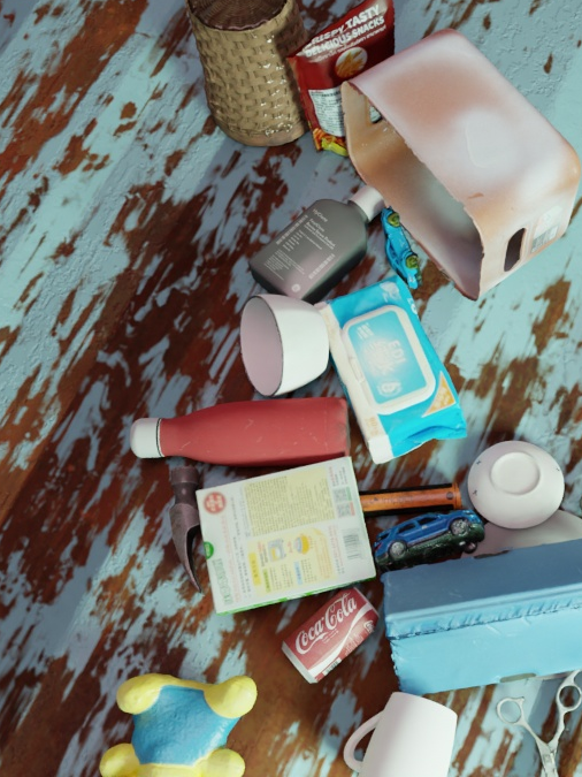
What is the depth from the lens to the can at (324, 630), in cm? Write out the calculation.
Opposite edges: (294, 667), (368, 600)
True size parallel to the image plane ≈ 10.2 cm
Size in pixels = √((368 - 294)² + (667 - 600)²) = 100 px
Focal length ≈ 1060 px
Depth = focal length × true size / size in pixels = 1060 × 10.2 / 100 = 108.1 cm
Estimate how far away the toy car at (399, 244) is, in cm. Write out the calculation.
Opposite edges: (380, 214), (418, 287)
True size parallel to the image plane ≈ 9.6 cm
Size in pixels = √((418 - 380)² + (287 - 214)²) = 82 px
Depth = focal length × true size / size in pixels = 1060 × 9.6 / 82 = 124.1 cm
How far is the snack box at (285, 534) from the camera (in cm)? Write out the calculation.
Opposite edges: (204, 552), (364, 516)
True size parallel to the image plane ≈ 17.1 cm
Size in pixels = √((364 - 204)² + (552 - 516)²) = 164 px
Depth = focal length × true size / size in pixels = 1060 × 17.1 / 164 = 110.5 cm
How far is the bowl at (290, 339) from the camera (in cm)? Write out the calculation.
Opposite edges: (270, 293), (270, 397)
True size parallel to the image plane ≈ 11.5 cm
Size in pixels = 397 - 293 = 104 px
Depth = focal length × true size / size in pixels = 1060 × 11.5 / 104 = 117.2 cm
